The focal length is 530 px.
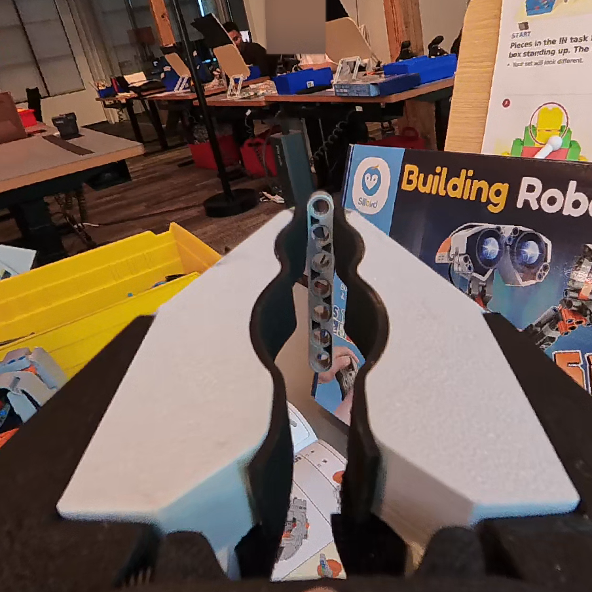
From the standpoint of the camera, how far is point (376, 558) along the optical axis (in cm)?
33.0

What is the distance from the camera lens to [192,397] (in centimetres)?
8.1

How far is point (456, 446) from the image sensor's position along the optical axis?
0.07 meters

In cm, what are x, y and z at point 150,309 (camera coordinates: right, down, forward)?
(-15.2, 1.2, 57.5)

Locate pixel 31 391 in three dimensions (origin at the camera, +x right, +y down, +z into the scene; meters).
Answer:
(-0.200, 0.071, 0.427)

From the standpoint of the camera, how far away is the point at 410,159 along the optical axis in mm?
367

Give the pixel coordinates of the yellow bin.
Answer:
[81,300]

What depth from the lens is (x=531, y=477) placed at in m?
0.07

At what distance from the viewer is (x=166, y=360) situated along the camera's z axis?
8.8 cm

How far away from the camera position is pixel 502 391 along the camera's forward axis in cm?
7.9

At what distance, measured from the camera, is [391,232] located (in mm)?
383
